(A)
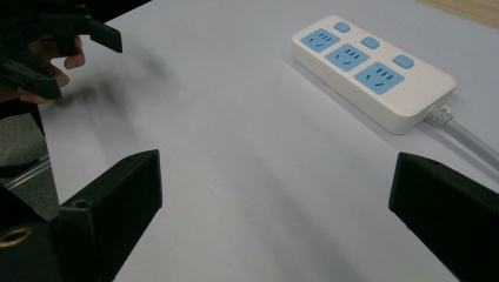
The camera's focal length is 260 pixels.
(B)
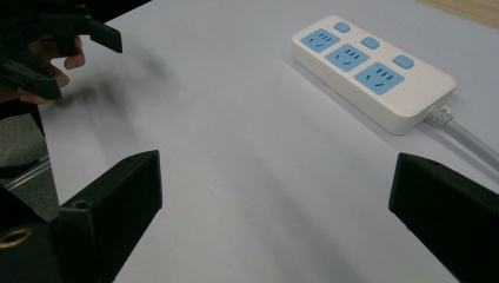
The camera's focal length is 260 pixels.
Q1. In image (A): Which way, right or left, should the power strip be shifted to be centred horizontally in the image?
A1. left

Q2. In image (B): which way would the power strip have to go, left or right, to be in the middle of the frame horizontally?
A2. left

